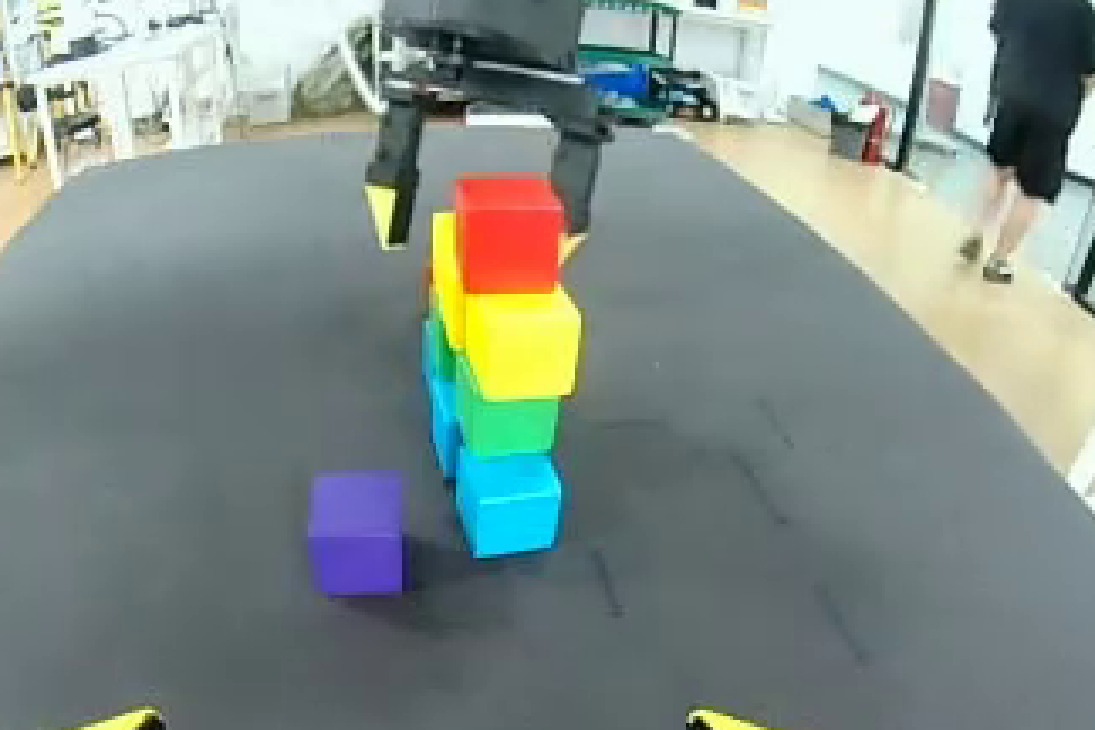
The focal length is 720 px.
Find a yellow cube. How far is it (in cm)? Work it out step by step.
Pixel: (522, 336)
Edge pixels: (464, 350), (579, 341)
Size in pixels = sqrt((579 - 464)**2 + (350 - 341)**2) = 115 px
Real size ~ 3.6 cm
Distance from the camera = focal length * real size / size in pixels = 720 * 3.6 / 115 = 22.5 cm
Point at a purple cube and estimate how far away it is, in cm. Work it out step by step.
Pixel: (356, 512)
Edge pixels: (356, 474), (356, 593)
Size in pixels = 593 - 474 = 119 px
Real size ~ 4.0 cm
Distance from the camera = focal length * real size / size in pixels = 720 * 4.0 / 119 = 24.2 cm
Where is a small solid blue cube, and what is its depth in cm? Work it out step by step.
Pixel: (508, 495)
Edge pixels: (510, 457), (510, 552)
Size in pixels = 552 - 457 = 95 px
Real size ~ 3.4 cm
Distance from the camera = focal length * real size / size in pixels = 720 * 3.4 / 95 = 25.8 cm
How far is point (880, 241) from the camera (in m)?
2.585
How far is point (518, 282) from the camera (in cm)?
21.8
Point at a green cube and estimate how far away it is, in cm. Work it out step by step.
Pixel: (491, 427)
Edge pixels: (461, 407), (559, 407)
Size in pixels = 559 - 461 = 98 px
Real size ~ 3.3 cm
Distance from the camera = focal length * real size / size in pixels = 720 * 3.3 / 98 = 24.2 cm
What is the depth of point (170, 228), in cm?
50.1
